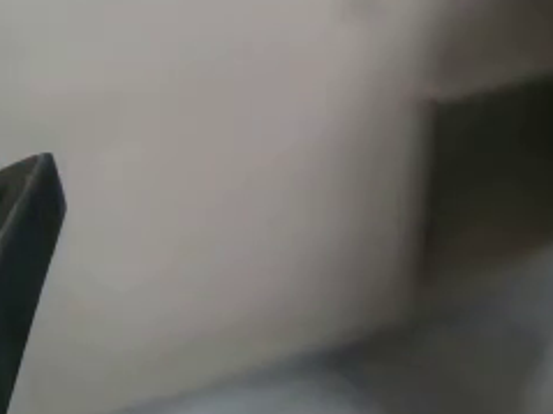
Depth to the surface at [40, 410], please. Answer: Somewhere near 721 mm.
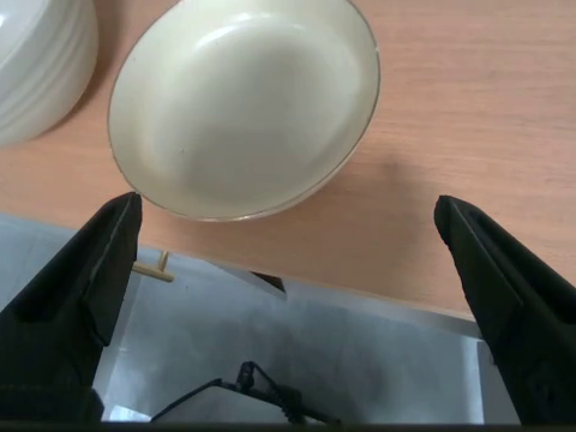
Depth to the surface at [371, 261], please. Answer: Somewhere near 192 mm.
